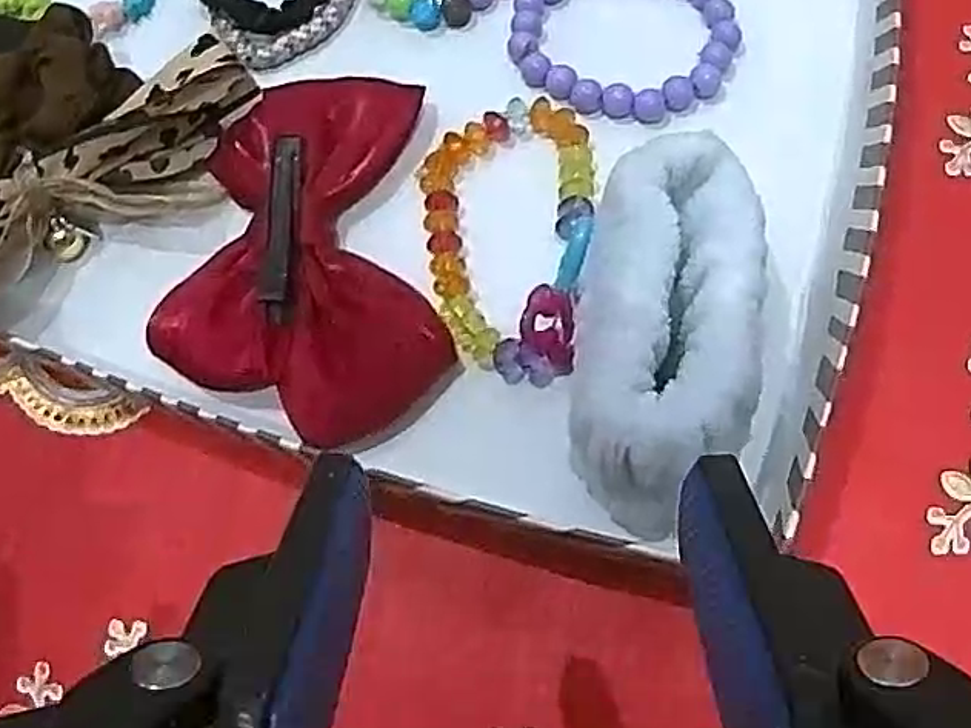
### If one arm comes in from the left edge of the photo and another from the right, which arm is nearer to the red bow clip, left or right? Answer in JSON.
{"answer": "left"}

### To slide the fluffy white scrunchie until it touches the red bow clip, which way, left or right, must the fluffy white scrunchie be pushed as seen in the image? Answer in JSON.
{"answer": "left"}

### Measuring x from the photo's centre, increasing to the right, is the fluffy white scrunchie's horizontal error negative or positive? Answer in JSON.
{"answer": "positive"}

